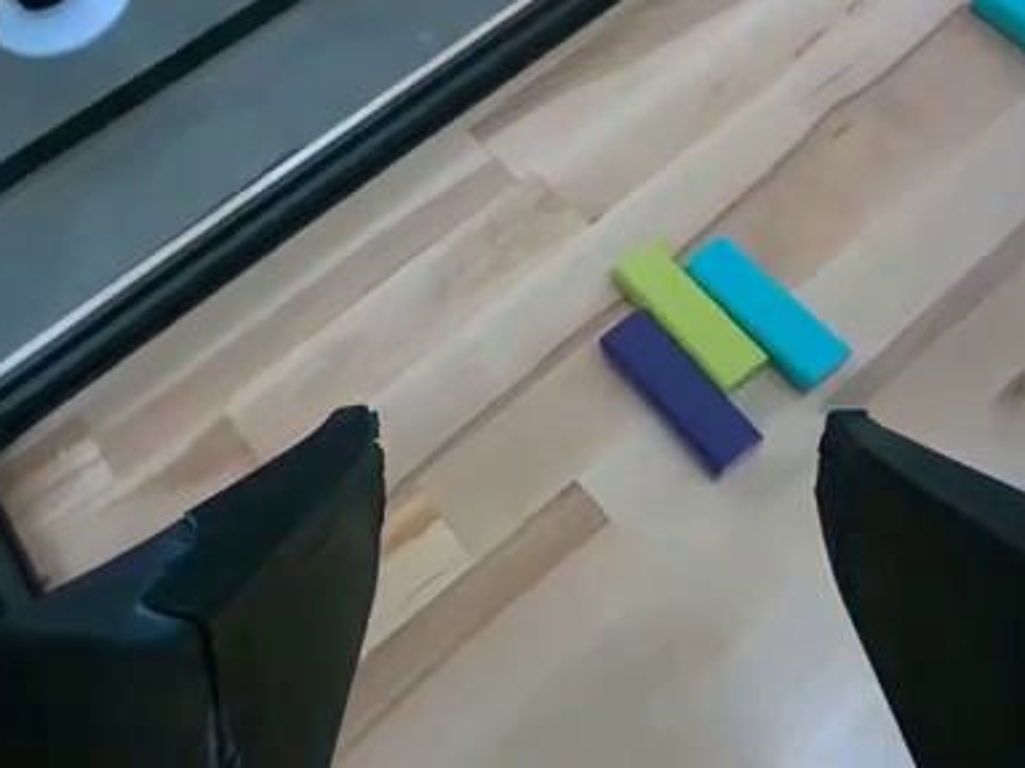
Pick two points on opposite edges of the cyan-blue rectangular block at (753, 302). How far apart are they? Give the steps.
Actual span ≈ 7.6 cm
Endpoints: (697, 251), (829, 372)
Span in the image = √((829 - 697)² + (372 - 251)²) = 179 px
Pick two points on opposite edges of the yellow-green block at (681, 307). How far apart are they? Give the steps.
Actual span ≈ 7.5 cm
Endpoints: (628, 254), (749, 375)
Span in the image = √((749 - 628)² + (375 - 254)²) = 171 px
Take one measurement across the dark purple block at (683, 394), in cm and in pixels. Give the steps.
Actual span ≈ 7.5 cm
Endpoints: (620, 323), (739, 457)
Span in the image = √((739 - 620)² + (457 - 323)²) = 179 px
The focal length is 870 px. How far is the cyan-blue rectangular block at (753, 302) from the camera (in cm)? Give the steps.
Depth = focal length · actual span / span in the image = 870 · 7.6 / 179 = 36.9 cm
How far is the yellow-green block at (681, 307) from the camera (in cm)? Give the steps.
Depth = focal length · actual span / span in the image = 870 · 7.5 / 171 = 38.2 cm
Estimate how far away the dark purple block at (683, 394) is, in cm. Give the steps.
Depth = focal length · actual span / span in the image = 870 · 7.5 / 179 = 36.5 cm
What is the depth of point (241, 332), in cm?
41.3
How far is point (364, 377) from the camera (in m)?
0.395
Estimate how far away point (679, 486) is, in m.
0.355
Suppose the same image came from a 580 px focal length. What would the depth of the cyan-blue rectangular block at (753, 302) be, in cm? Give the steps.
Depth = focal length · actual span / span in the image = 580 · 7.6 / 179 = 24.6 cm
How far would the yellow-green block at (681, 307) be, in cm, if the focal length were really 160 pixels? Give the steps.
Depth = focal length · actual span / span in the image = 160 · 7.5 / 171 = 7.0 cm
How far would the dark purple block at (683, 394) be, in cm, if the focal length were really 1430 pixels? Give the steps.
Depth = focal length · actual span / span in the image = 1430 · 7.5 / 179 = 59.9 cm
